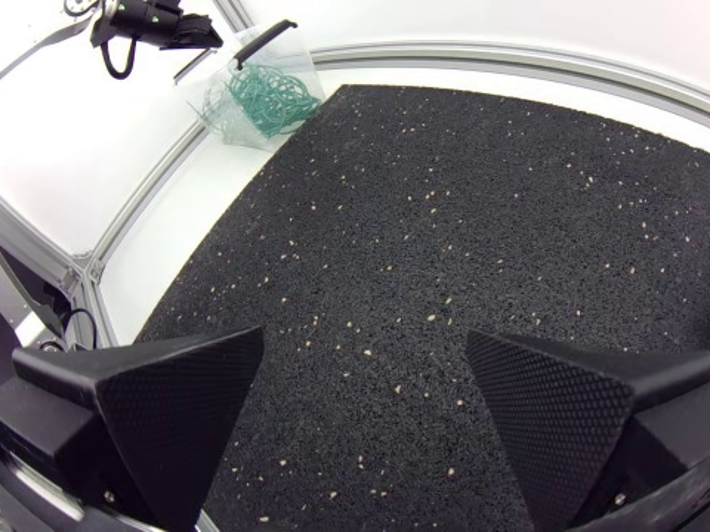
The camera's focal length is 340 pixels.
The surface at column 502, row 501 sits 0.172 m from the camera.
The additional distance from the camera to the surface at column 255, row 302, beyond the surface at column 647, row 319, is 0.169 m.
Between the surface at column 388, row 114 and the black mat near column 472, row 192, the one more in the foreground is the black mat near column 472, row 192.
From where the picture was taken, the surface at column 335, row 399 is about 0.263 m away.
